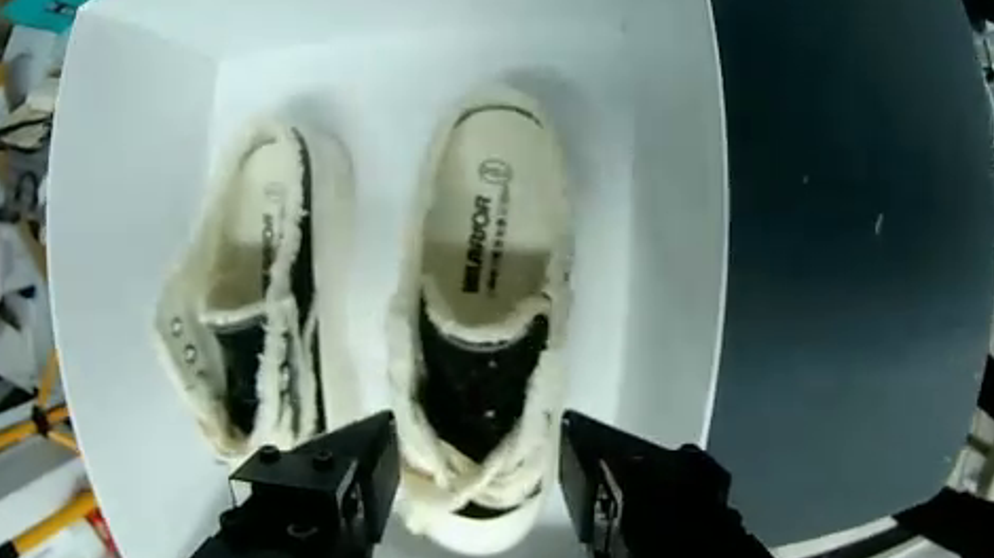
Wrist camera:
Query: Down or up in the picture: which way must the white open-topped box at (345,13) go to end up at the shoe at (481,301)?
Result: down
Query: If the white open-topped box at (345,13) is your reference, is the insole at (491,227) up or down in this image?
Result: down
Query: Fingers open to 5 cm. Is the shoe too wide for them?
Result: yes
